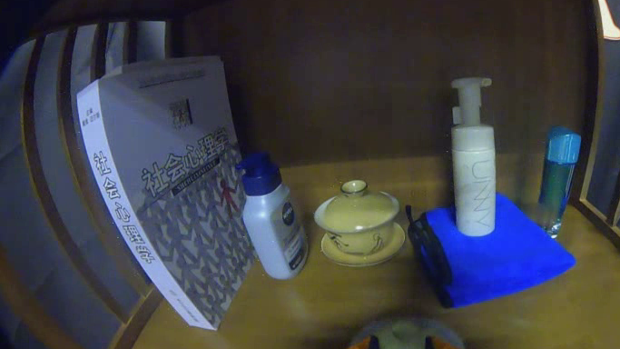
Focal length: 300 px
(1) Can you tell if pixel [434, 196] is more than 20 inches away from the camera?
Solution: no
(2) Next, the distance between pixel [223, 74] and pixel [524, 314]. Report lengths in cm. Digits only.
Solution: 38.5
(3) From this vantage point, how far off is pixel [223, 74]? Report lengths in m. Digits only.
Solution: 0.297
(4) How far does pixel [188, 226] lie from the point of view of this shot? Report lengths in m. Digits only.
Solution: 0.232
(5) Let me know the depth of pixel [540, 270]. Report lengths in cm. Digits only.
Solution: 18.5
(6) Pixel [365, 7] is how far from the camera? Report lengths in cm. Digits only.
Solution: 28.2
